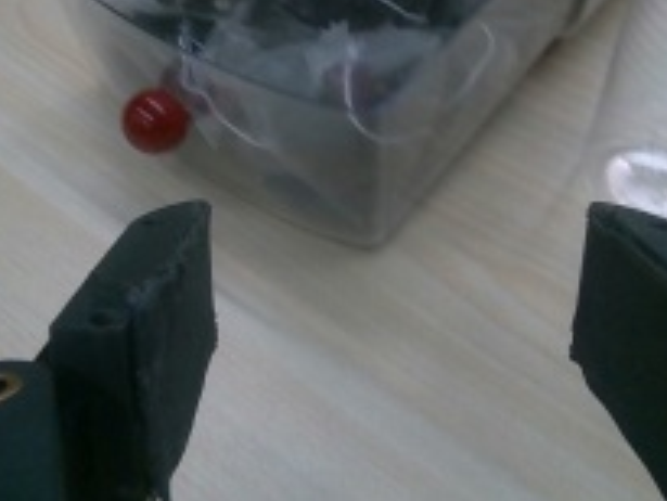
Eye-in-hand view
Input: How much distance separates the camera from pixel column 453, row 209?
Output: 8.4 in or so.
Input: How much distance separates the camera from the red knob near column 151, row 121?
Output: 7.0 in or so.
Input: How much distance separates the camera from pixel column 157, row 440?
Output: 3.0 in or so.
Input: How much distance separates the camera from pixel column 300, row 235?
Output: 8.0 in or so.
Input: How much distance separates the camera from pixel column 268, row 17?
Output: 7.2 in or so.
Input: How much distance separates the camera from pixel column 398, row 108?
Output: 6.1 in or so.
